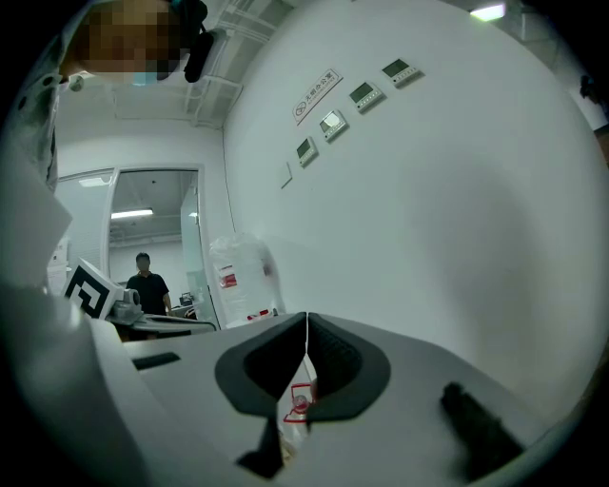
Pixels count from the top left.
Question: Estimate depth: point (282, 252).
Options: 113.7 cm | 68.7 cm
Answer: 68.7 cm

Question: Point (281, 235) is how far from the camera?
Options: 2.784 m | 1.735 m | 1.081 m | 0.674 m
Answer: 0.674 m

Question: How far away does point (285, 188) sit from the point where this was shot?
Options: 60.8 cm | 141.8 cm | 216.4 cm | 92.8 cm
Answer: 60.8 cm

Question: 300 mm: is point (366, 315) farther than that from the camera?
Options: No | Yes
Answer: Yes

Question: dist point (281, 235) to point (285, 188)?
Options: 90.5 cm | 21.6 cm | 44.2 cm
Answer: 21.6 cm

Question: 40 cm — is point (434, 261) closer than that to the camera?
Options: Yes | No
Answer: Yes

